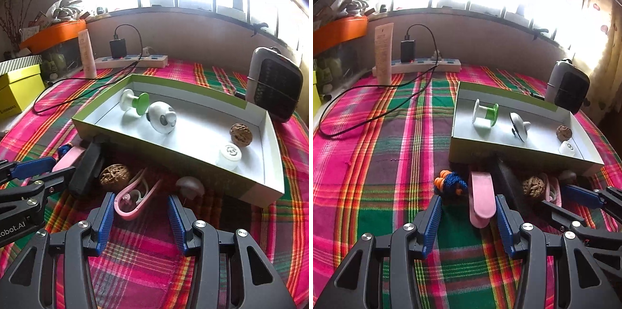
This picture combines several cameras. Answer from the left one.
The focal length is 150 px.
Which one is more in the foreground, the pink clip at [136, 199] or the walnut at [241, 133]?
The pink clip
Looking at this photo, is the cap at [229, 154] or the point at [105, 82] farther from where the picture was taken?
The point at [105, 82]
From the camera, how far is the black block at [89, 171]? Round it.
12 cm
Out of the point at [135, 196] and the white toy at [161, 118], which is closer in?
The point at [135, 196]
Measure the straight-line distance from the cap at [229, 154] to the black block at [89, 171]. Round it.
14 cm
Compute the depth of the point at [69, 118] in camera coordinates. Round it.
22 cm
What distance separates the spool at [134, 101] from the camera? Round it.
19 cm
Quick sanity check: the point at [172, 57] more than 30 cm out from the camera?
Yep
